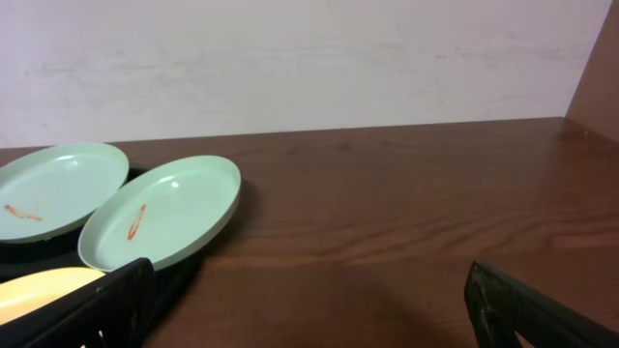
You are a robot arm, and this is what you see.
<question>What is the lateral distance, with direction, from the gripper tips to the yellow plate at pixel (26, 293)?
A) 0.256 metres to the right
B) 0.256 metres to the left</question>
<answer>B) 0.256 metres to the left</answer>
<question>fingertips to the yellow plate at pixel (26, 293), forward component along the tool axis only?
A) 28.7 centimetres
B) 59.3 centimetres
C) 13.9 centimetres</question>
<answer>C) 13.9 centimetres</answer>
